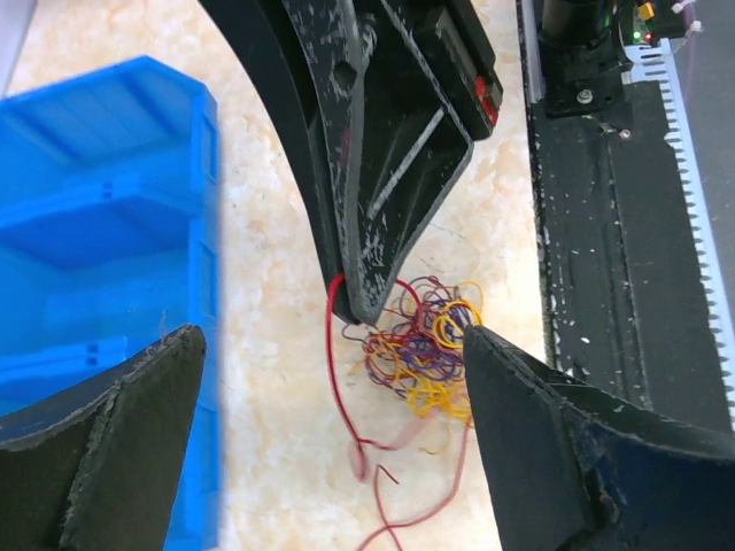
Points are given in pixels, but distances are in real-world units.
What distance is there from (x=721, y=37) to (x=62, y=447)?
2.022 feet

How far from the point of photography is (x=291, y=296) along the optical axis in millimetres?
484

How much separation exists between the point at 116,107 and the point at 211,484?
410mm

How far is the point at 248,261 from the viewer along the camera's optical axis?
50.7 cm

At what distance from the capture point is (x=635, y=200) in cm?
44.8

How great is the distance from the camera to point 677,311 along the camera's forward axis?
411 mm

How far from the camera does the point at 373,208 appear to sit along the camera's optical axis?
0.549 feet

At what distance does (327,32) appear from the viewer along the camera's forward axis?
140mm

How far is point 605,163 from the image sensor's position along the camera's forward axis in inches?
18.35

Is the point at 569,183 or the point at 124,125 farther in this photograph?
the point at 124,125

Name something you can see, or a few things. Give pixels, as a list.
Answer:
- red strand [331,344]

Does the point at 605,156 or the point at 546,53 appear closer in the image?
the point at 605,156

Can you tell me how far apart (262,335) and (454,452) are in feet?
0.668

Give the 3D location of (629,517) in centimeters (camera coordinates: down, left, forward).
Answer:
(3.2, -3.4, 6.7)

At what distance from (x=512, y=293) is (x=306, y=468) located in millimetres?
237

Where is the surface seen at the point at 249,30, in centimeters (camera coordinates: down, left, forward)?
(-7.6, 3.7, 15.1)

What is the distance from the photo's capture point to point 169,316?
500 millimetres

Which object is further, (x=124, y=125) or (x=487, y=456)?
(x=124, y=125)
